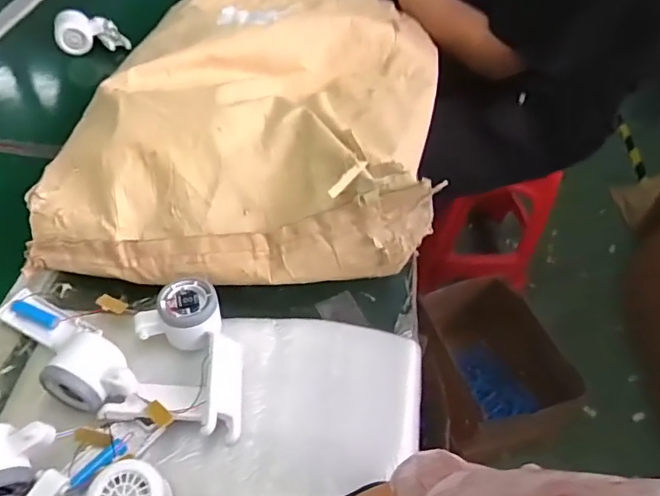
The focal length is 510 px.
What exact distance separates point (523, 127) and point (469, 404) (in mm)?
573

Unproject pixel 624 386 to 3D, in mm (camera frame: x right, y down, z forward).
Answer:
(764, 360, 1352)

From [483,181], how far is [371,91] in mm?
555

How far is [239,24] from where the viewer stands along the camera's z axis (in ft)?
2.401

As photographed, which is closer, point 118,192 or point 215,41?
point 118,192

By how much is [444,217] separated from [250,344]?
0.942m

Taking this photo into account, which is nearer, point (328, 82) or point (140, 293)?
point (140, 293)

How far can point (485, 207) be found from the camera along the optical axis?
1687mm

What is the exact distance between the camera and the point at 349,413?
0.489m

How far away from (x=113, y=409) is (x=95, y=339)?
0.065 m

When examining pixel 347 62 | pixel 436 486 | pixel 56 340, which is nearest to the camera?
pixel 436 486

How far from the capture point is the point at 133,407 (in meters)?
0.442

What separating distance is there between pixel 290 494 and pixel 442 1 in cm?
94.0

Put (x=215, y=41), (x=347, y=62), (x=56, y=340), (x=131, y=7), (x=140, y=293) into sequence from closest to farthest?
1. (x=56, y=340)
2. (x=140, y=293)
3. (x=215, y=41)
4. (x=347, y=62)
5. (x=131, y=7)

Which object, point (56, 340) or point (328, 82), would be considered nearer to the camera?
point (56, 340)

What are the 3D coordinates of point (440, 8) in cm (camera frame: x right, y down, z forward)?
(21.6, -47.0, 102.1)

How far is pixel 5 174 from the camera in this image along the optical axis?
74.1 centimetres

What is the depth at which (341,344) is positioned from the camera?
1.720 ft

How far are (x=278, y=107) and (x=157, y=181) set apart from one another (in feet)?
0.602

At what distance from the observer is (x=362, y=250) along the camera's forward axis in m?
0.528

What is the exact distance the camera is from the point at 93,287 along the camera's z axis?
0.555m

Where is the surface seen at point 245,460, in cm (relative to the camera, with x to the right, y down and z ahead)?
(-7.5, 19.0, 44.6)

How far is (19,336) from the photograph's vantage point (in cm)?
50.1
